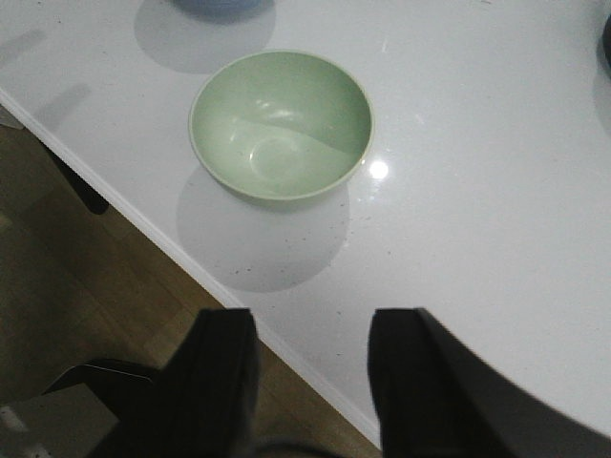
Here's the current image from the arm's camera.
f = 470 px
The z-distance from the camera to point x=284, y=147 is 390 millimetres.
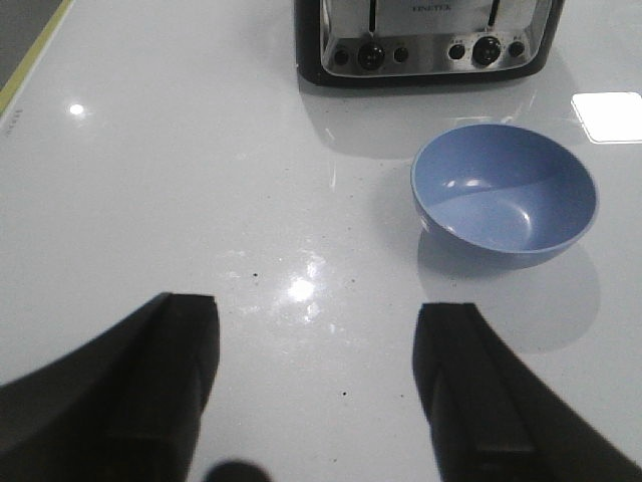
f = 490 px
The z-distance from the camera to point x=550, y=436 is 71 millimetres.
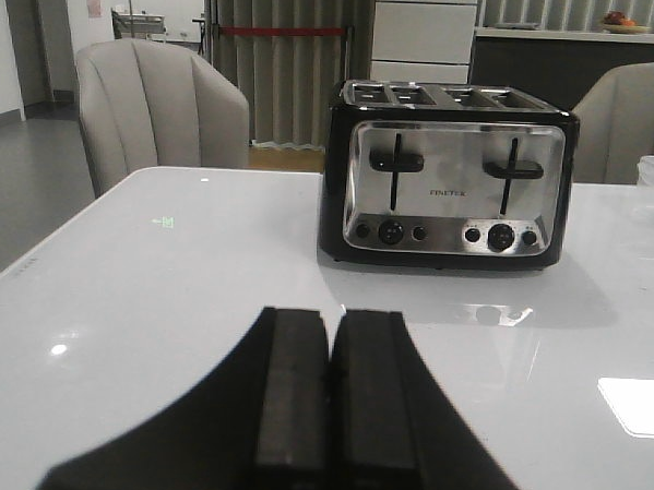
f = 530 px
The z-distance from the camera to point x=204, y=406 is 80 millimetres.
